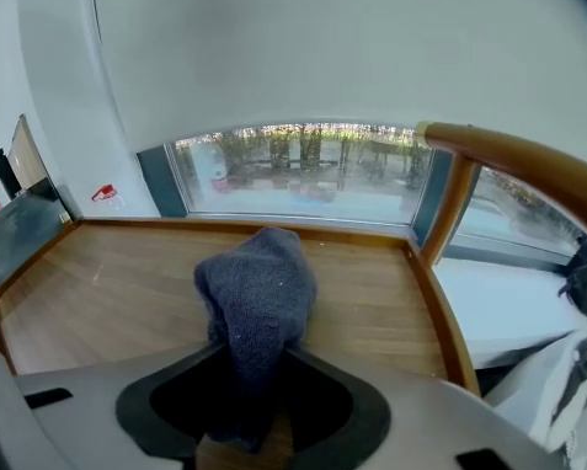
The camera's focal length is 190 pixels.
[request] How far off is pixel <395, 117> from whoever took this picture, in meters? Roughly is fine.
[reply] 0.31 m
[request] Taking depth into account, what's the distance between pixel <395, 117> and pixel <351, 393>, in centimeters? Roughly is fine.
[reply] 41 cm
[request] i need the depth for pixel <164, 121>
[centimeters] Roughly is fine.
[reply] 35 cm
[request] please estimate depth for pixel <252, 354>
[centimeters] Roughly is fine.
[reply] 8 cm
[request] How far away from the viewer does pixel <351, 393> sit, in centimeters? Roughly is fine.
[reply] 5 cm
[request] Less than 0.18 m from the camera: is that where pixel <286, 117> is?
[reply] No
